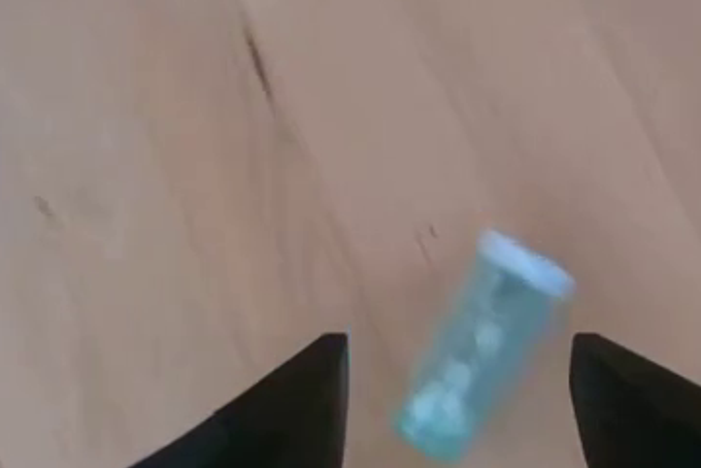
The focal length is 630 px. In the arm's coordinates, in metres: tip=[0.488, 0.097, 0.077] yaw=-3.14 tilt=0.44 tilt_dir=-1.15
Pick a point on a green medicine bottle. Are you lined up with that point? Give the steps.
Green medicine bottle: pixel (476, 352)
Where the gripper would land: (502, 320)
Offset right in the image ≈ -0.008 m
Offset up in the image ≈ -0.009 m
Image right, in the arm's axes = (cos(yaw), sin(yaw)) = (cos(-3.14), sin(-3.14)) = (-1.000, -0.002)
Image up, in the arm's axes = (-sin(yaw), cos(yaw)) = (0.002, -1.000)
Move = offset right × image right + offset up × image up = -0.008 × (-1.000, -0.002) + (-0.009) × (0.002, -1.000) = (0.008, 0.009) m
Target = tip + move = (0.488, 0.097) + (0.008, 0.009) = (0.496, 0.106) m
Length of the move = √(0.008² + 0.009²) = 0.012 m
Lined up (within 0.02 m)? 0.012 < 0.02, so yes
